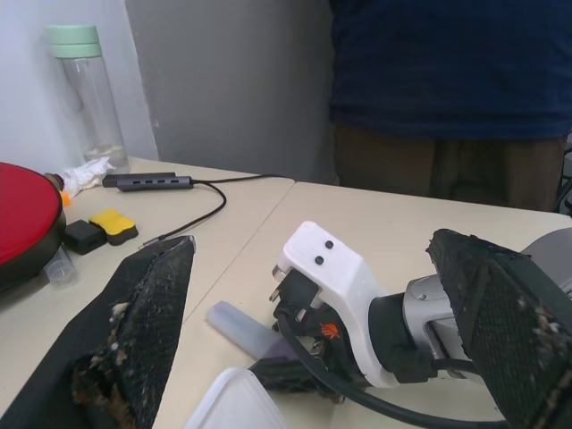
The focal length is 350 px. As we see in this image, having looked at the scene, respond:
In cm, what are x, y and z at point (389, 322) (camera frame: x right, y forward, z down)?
(6.1, 20.6, 6.2)

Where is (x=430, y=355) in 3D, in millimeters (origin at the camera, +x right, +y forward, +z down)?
(79, 190, 76)

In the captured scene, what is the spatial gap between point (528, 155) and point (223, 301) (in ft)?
1.60

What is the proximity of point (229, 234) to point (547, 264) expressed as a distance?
1.175 feet

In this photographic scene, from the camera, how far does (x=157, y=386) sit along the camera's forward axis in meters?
0.07

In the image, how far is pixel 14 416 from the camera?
5.2cm

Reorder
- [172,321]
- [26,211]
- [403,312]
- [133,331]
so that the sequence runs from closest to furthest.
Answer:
[133,331]
[172,321]
[403,312]
[26,211]

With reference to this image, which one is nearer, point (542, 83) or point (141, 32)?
point (542, 83)

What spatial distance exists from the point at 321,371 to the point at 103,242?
0.37 metres

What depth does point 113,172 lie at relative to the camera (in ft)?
2.07

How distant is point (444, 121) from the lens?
0.51 meters

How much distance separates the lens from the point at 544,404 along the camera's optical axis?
2.43 inches

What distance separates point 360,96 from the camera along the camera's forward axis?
553 millimetres

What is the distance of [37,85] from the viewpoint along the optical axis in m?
0.56

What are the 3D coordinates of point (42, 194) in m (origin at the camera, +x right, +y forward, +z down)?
(-0.279, 0.398, -0.025)

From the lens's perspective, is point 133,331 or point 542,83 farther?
point 542,83

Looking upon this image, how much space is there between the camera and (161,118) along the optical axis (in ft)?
2.69

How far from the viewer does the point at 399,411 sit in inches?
7.20

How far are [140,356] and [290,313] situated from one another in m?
0.14

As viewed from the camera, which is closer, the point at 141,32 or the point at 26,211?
the point at 26,211

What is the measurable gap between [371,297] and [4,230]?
0.36 metres

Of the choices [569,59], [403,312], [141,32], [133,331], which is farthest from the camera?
[141,32]

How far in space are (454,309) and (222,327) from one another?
0.26 meters
